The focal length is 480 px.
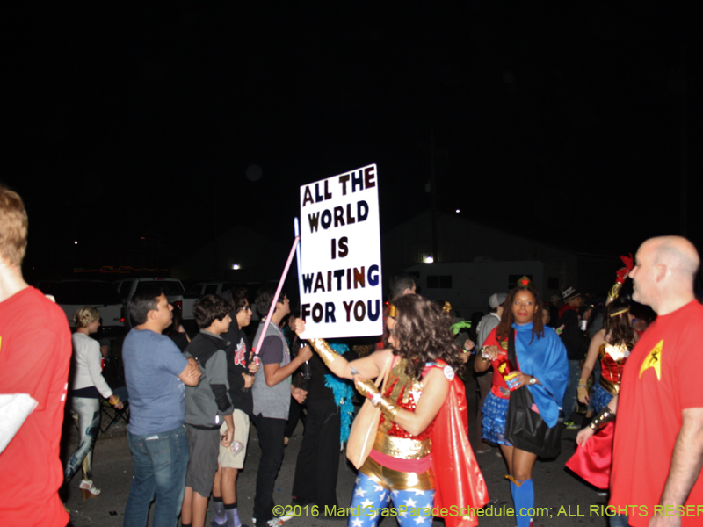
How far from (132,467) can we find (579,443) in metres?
4.80

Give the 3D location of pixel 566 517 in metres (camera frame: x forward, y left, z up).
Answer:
(4.39, -1.97, -2.34)

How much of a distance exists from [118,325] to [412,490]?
12.7 metres

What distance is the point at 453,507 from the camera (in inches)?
108

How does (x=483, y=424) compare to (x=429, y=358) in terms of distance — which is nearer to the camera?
(x=429, y=358)

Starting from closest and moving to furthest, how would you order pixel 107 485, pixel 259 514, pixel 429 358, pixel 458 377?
pixel 429 358
pixel 458 377
pixel 259 514
pixel 107 485

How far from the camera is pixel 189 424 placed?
3.72 meters

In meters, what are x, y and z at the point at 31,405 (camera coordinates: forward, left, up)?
(1.58, 1.05, -0.47)

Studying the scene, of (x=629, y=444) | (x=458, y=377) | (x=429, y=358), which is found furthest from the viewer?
(x=458, y=377)

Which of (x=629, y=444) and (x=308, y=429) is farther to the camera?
(x=308, y=429)

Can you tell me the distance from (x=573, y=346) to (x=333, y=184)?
19.6 feet

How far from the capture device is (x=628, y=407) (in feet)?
7.60

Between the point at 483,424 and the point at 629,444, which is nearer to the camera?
the point at 629,444

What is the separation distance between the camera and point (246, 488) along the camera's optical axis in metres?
4.92

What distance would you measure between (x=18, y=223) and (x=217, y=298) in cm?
231

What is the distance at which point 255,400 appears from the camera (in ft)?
13.6

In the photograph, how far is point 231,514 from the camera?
3.98 m

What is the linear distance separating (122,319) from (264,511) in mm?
10948

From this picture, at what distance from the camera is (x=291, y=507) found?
174 inches

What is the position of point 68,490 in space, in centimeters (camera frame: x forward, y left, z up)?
(474, 279, -225)

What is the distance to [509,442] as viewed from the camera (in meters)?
3.86

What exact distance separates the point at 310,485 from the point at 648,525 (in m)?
3.00

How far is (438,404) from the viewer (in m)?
2.62
